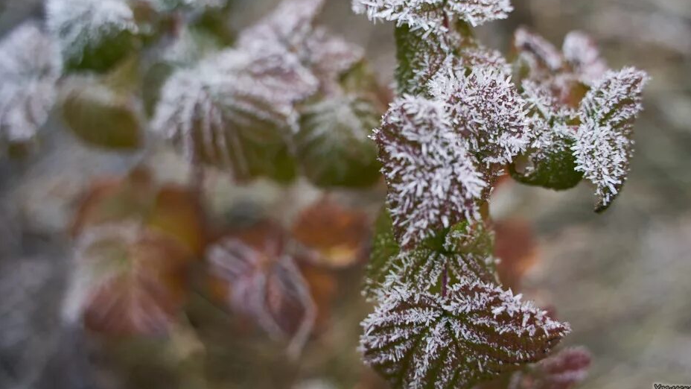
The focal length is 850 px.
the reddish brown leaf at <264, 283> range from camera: 23.5 cm
